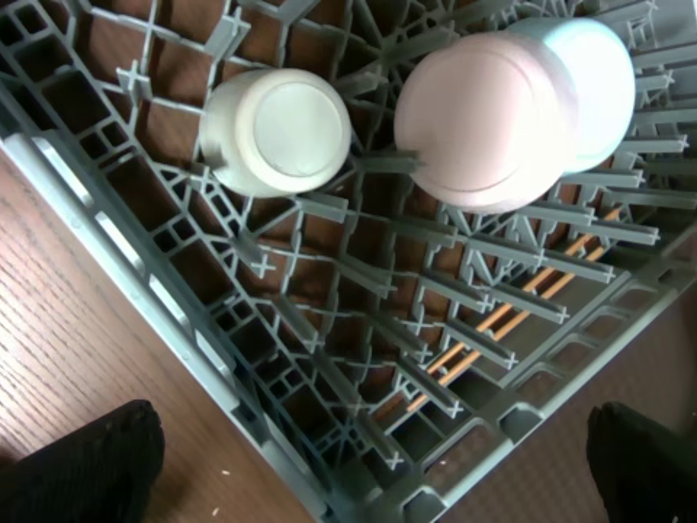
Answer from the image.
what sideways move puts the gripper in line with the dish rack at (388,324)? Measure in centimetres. 1.4 cm to the right
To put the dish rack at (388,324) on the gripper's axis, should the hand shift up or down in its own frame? Down
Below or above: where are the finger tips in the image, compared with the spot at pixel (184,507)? Above
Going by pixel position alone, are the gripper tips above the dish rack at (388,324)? No
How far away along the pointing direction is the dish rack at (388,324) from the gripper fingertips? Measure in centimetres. About 23.4 cm
